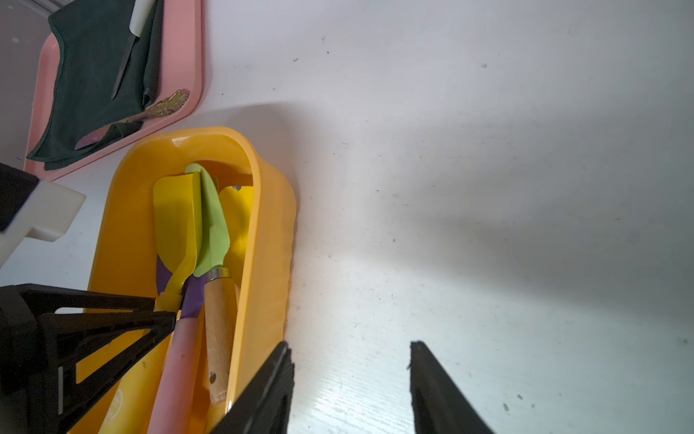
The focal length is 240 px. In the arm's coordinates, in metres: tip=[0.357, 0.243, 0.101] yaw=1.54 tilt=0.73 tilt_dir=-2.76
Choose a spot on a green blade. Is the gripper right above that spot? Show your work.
Green blade: at (215, 232)
Where the gripper would land: (389, 314)
Error right in the picture ≈ -0.142 m
Error up in the picture ≈ 0.058 m
Picture right, in the arm's axes = (cos(yaw), sin(yaw)) = (cos(1.54), sin(1.54)) = (0.031, 1.000)
Picture up, in the arm's axes = (-sin(yaw), cos(yaw)) = (-1.000, 0.031)
Move = error right * picture right + error up * picture up = -0.142 * (0.031, 1.000) + 0.058 * (-1.000, 0.031) = (-0.062, -0.140) m
Target = tip + move = (0.357, 0.243) + (-0.062, -0.140) = (0.295, 0.103) m
Length of the move = sqrt((-0.062)^2 + (-0.140)^2) = 0.153 m
Lined up (within 0.02 m)? 0.153 >= 0.02, so no
